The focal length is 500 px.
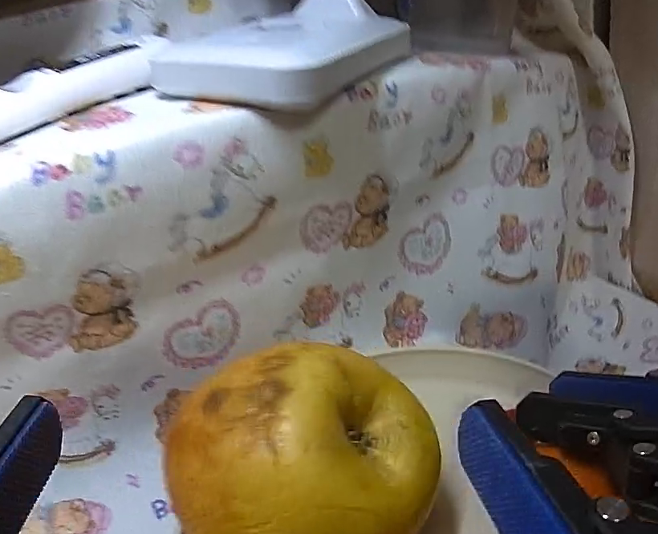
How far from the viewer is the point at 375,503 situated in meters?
0.124

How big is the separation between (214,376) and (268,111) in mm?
103

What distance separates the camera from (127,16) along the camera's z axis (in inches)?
9.06

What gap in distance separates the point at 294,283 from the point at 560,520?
6.81 inches

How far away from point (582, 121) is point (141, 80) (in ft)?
1.018

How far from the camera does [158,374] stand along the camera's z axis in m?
0.204

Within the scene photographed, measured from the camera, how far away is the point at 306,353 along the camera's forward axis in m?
0.150

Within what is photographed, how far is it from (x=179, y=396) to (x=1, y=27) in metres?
0.216

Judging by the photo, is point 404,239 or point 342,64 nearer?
point 342,64

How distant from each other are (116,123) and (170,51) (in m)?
0.043

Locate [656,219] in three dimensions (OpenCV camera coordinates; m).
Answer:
(0.257, -0.035, 0.320)

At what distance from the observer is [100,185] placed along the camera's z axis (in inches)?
6.13

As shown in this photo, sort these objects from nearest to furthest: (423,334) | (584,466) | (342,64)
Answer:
(584,466) → (342,64) → (423,334)

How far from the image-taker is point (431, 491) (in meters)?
0.143

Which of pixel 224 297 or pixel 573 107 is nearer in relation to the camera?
pixel 224 297

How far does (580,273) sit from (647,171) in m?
0.099

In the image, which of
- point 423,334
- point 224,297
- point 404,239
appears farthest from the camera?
point 423,334

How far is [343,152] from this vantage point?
213 mm

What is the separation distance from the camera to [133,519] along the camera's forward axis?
7.22 inches

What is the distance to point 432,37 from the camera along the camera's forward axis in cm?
27.3

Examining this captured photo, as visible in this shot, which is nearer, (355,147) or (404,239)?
(355,147)

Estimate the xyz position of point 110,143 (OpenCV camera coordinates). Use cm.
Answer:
(-7.6, -4.4, 15.8)

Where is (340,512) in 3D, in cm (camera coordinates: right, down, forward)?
(0.5, 6.5, 11.9)
